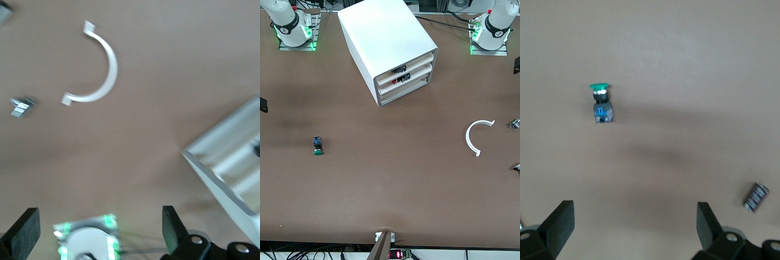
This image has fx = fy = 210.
How far is the white curved strip @ 113,67 from the tool's pointing line, up or down, in the wrist camera image, in meters? Reply in plain English.
=> Aligning the fingers with the white curved strip @ 113,67, as seen in the wrist camera, takes a vertical move of 0.188 m up.
Camera distance of the white curved strip @ 113,67, in meters? Reply in plain English.
=> The camera is separated from the white curved strip @ 113,67 by 0.506 m.
